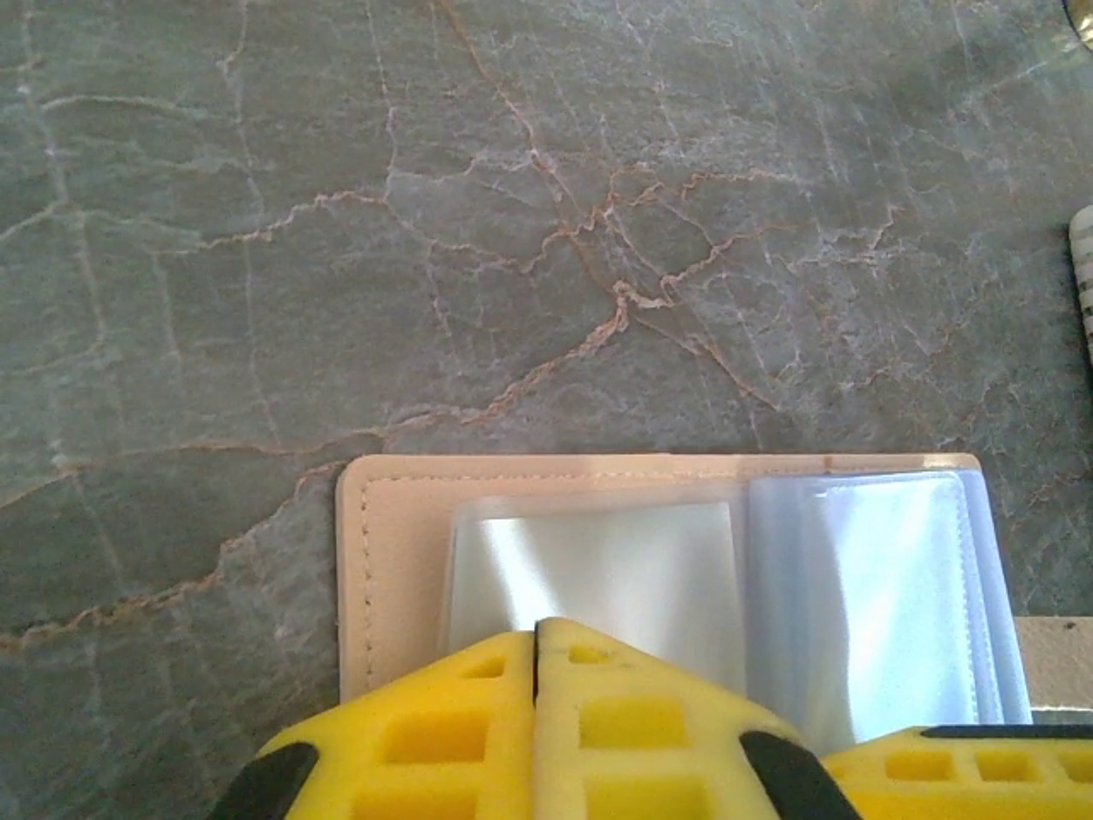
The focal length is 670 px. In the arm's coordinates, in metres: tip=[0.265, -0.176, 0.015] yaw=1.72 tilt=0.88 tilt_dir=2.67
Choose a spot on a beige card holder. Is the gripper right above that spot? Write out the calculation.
Beige card holder: at (397, 499)
Where the gripper would land: (518, 654)
Gap right in the picture ≈ -0.020 m
Gap up in the picture ≈ 0.022 m
Picture right, in the arm's axes = (cos(yaw), sin(yaw)) = (cos(1.72), sin(1.72)) = (-0.149, 0.989)
Picture up, in the arm's axes = (-sin(yaw), cos(yaw)) = (-0.989, -0.149)
Move = gap right × picture right + gap up × picture up = -0.020 × (-0.149, 0.989) + 0.022 × (-0.989, -0.149) = (-0.019, -0.023) m
New position = tip + move = (0.265, -0.176) + (-0.019, -0.023) = (0.246, -0.199) m
Distance to move = √((-0.019)² + (-0.023)²) = 0.030 m
Lined up (within 0.02 m)? 0.030 ≥ 0.02, so no
